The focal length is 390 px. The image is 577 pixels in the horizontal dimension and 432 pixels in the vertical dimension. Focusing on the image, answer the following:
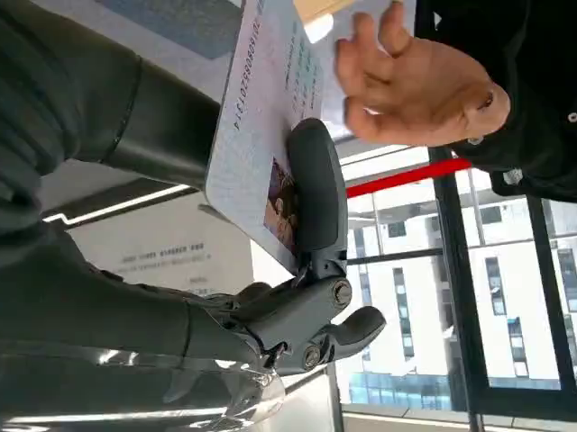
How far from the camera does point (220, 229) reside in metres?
3.58

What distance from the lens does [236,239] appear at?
3456mm

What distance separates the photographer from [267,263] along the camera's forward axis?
349.1 centimetres

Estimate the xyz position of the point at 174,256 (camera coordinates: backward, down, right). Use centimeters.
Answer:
(-391.0, 40.4, -111.4)

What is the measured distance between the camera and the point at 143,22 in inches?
70.41

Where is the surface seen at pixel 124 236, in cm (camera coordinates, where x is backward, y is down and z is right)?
(-442.6, 22.5, -180.2)

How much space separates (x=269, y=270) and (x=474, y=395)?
2003mm

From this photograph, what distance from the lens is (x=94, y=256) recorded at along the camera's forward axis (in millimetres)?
4748

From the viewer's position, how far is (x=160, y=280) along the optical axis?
13.114 feet

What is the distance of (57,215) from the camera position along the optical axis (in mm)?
5480

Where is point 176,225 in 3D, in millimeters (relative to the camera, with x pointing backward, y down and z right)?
(-3931, 94, -1102)

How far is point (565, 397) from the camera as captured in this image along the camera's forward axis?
2718 millimetres

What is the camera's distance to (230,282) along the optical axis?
346.4 centimetres
